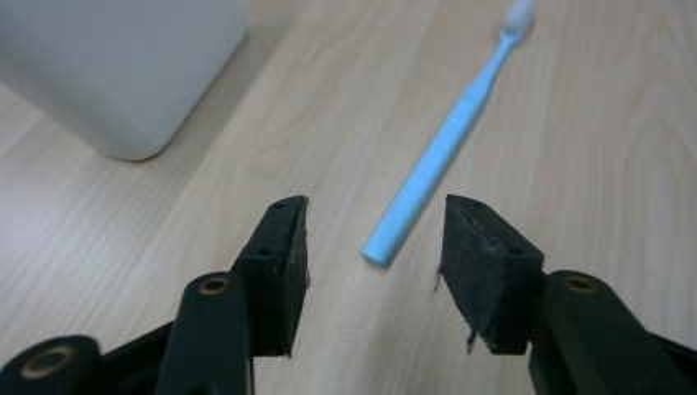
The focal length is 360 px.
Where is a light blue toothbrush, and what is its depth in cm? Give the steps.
Location: (444, 148)
Endpoints: (441, 125), (464, 139)
Size in the image = √((464 − 441)² + (139 − 125)²) = 27 px
True size ≈ 1.4 cm
Distance = focal length × true size / size in the image = 360 × 1.4 / 27 = 18.7 cm
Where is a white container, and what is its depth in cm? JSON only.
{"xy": [115, 69], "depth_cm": 19.2}
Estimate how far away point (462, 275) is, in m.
0.09
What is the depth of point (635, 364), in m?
0.05
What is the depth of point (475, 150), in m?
0.18
